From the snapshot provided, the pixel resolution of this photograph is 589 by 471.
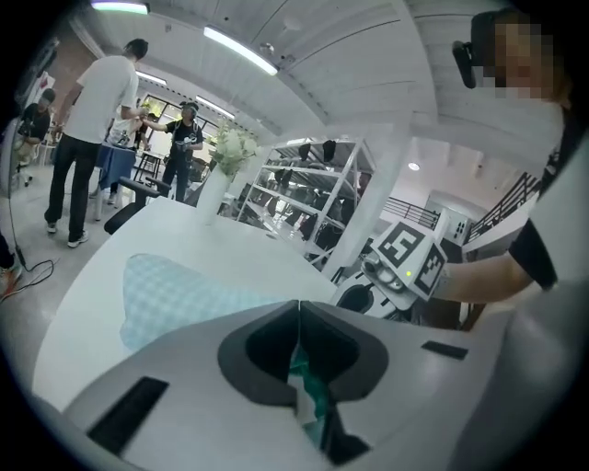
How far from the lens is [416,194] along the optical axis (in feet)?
17.48

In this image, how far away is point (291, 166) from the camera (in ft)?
6.60

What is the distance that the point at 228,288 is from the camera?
22.4cm

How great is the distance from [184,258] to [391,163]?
6.297 feet

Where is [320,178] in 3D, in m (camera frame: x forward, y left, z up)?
(1.627, -0.295, 0.691)

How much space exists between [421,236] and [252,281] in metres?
0.30

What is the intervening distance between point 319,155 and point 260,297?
6.976 ft

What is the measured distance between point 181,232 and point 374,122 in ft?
8.51

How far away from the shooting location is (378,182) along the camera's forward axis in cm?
139.9

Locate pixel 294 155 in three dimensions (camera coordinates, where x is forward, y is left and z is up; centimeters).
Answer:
(226.2, 2.9, 141.7)

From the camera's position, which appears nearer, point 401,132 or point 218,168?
point 218,168

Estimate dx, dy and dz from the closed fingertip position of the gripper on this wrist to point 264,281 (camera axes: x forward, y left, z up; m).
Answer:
(0.191, 0.080, -0.053)

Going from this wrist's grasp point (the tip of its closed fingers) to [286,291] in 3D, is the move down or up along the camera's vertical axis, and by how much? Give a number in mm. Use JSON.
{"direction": "down", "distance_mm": 77}

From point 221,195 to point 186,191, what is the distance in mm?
2096

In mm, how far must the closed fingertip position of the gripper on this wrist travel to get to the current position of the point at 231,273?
213

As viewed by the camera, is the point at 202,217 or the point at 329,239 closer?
the point at 202,217

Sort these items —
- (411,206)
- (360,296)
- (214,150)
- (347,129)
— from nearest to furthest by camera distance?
(360,296)
(214,150)
(347,129)
(411,206)

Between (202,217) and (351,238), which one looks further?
(351,238)

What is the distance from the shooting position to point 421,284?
12.0 centimetres

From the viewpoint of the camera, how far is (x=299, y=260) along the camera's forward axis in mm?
558

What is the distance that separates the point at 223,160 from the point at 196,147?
1985 mm

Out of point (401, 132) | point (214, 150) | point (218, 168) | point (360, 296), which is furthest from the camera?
point (401, 132)

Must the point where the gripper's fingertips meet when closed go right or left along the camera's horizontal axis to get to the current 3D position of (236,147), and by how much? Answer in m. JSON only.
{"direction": "left", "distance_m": 0.175}

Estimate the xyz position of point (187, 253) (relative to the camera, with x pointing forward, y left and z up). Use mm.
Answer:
(242, 224, -38)

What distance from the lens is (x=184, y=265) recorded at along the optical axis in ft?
0.69

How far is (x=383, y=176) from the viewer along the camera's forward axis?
1.37 m

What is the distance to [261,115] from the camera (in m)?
3.06
